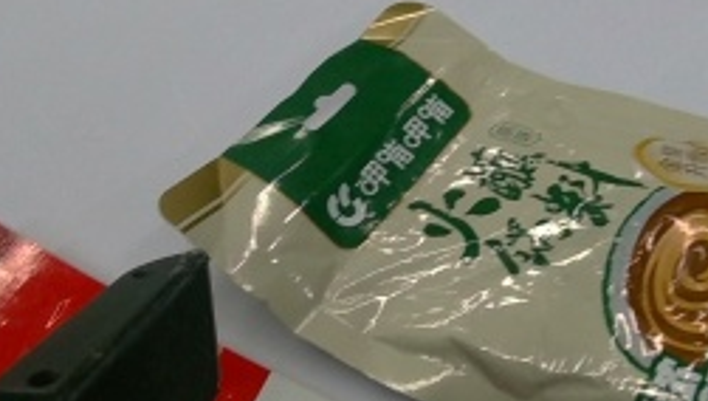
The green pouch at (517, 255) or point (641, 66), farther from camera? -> point (641, 66)
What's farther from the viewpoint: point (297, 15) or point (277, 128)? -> point (297, 15)
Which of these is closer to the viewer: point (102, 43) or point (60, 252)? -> point (60, 252)
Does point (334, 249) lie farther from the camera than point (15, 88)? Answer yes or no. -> no
